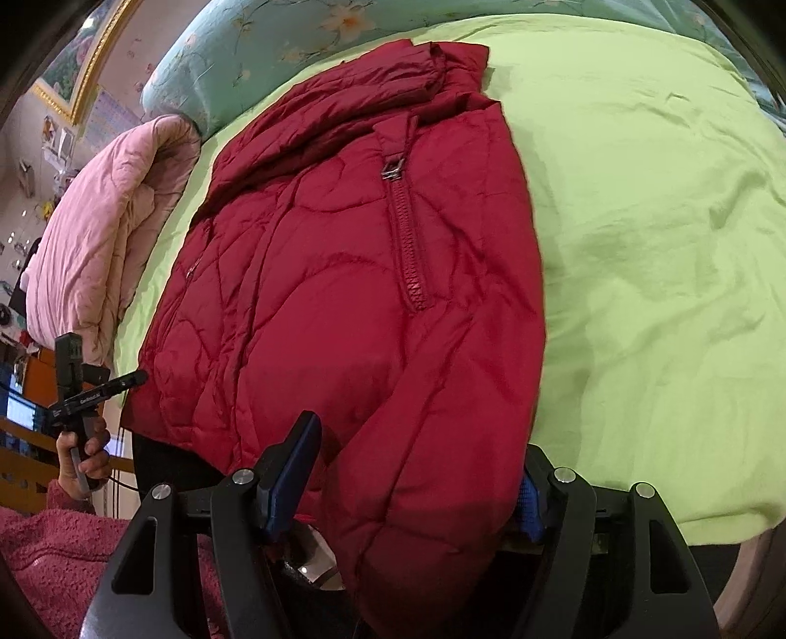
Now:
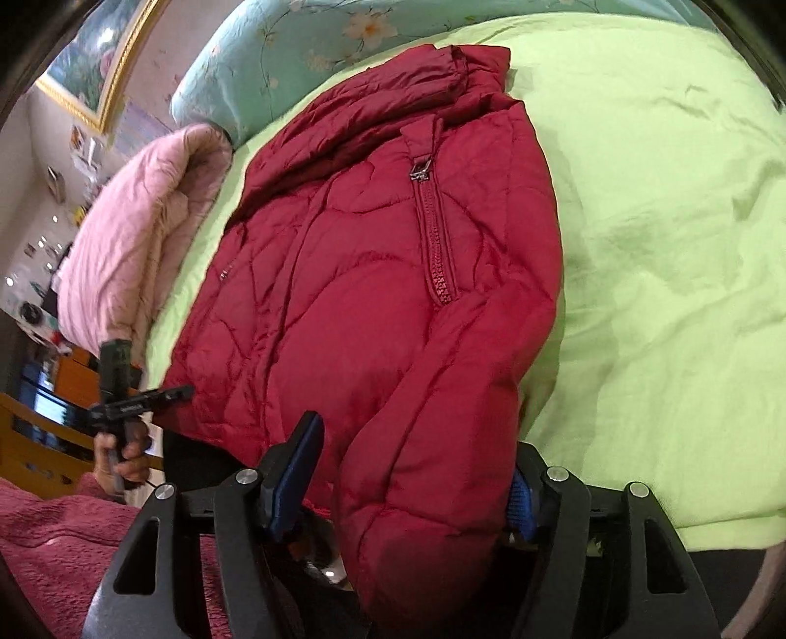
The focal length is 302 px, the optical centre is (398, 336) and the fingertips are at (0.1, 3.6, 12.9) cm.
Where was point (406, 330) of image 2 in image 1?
[380, 338]
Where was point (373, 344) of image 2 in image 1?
[346, 351]
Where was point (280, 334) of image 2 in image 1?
[248, 337]
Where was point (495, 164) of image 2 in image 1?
[470, 166]
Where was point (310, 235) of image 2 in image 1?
[278, 233]
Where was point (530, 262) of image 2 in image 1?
[508, 271]
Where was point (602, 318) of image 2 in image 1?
[576, 325]
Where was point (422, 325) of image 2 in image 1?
[397, 333]
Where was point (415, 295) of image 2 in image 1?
[389, 301]
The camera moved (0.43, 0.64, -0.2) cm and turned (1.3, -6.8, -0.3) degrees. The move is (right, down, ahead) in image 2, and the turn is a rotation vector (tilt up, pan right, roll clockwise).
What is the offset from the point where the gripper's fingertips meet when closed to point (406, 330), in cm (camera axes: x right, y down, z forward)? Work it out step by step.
In image 1: (380, 338)
Lens distortion: small
With the camera's turn undone = (380, 338) rotated by (-1.3, 6.8, 0.3) degrees = (416, 345)
Parallax in y = 345 - 330 = 15 px
Pixels from centre = 345 - 336 = 9 px
Depth = (focal length * move down - pixels from centre * move ahead) / parallax = (302 * 0.64 - 9 * (-0.2)) / 15 = (193.28 - (-1.8)) / 15 = 195.08 / 15 = 13.0 cm
Right of the camera = (x - centre x) * depth / focal length = (406 - 398) * 13.0 / 302 = 0.3 cm
Down from the camera = (y - centre y) * depth / focal length = (330 - 336) * 13.0 / 302 = -0.3 cm
From the fingertips = (right, down, depth) - fingertips = (0.3, -0.3, 13.0) - (0.1, 3.6, 12.9) = (0.2, -3.9, 0.1) cm
Would the fingertips close on that exact spot? no
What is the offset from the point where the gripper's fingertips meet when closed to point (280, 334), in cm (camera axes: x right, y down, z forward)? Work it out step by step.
In image 1: (248, 337)
Lens distortion: too large to triangulate
Estimated depth ≈ 24.1 cm
Right of the camera ≈ -10.0 cm
Down from the camera ≈ -0.1 cm
From the fingertips = (right, down, depth) - fingertips = (-10.0, -0.1, 24.1) - (0.1, 3.6, 12.9) = (-10.1, -3.7, 11.2) cm
Would the fingertips close on that exact spot? no
